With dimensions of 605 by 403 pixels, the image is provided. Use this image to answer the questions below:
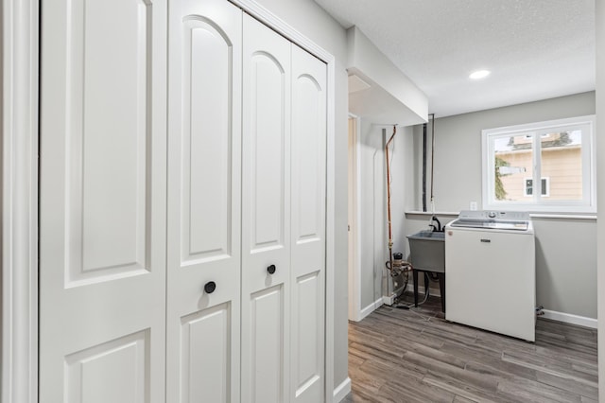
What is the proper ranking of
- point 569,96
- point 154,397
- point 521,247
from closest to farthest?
point 154,397 → point 521,247 → point 569,96

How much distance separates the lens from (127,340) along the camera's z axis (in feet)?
2.80

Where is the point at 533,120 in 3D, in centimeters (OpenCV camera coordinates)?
(253, -88, 313)

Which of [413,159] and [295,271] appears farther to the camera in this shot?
[413,159]

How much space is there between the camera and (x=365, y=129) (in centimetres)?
303

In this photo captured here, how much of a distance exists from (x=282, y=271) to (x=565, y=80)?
3.05 m

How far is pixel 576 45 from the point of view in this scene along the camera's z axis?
196cm

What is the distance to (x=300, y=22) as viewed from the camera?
1.45m

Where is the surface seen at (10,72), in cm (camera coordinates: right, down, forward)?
(-68, -30, 66)

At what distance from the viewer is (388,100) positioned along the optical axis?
2.34 meters

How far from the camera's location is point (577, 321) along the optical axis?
277 cm

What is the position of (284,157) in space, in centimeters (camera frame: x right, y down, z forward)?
(-9, -21, 137)

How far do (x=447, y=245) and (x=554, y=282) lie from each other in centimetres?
117

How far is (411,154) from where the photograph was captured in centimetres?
391

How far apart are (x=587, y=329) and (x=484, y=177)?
5.73ft

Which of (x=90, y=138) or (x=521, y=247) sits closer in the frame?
(x=90, y=138)

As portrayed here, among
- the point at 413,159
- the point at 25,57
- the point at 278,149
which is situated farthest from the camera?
the point at 413,159

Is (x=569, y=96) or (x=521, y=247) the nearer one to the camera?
(x=521, y=247)

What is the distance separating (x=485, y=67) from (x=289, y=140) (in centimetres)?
195

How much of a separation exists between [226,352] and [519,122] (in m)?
3.76

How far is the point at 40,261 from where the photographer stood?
2.29 feet

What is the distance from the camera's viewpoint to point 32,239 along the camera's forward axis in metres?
0.69

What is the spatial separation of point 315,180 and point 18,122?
1.16 meters
